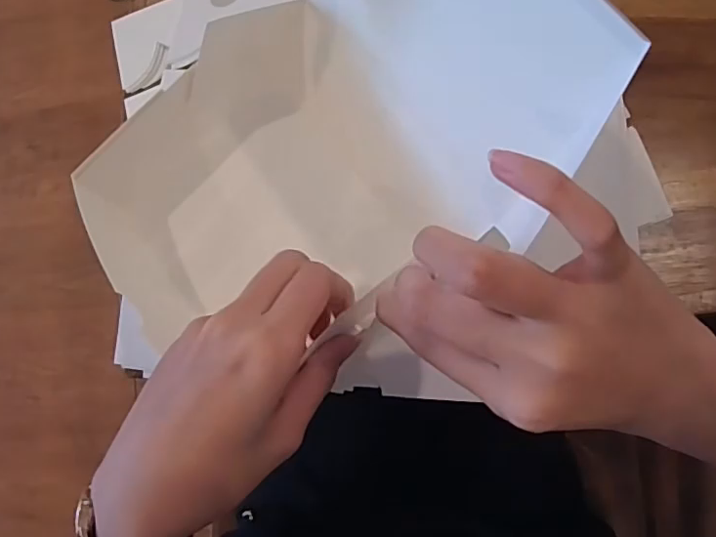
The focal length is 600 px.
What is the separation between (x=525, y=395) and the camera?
0.191 meters

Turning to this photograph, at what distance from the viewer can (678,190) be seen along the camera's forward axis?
341 mm

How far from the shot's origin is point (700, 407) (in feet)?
0.661

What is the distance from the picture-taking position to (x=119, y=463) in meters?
0.218

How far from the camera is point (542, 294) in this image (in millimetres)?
177

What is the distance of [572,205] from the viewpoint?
6.44 inches

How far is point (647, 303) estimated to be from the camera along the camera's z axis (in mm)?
188

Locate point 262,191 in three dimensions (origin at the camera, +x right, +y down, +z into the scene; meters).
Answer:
(-0.055, -0.044, 0.343)

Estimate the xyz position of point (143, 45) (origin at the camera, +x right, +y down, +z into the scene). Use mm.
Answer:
(-147, -151, 372)

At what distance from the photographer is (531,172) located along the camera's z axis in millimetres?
167

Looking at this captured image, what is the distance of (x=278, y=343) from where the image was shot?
223mm

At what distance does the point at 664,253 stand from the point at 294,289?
0.763ft

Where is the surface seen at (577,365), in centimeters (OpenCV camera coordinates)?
(7.1, 3.2, 18.4)
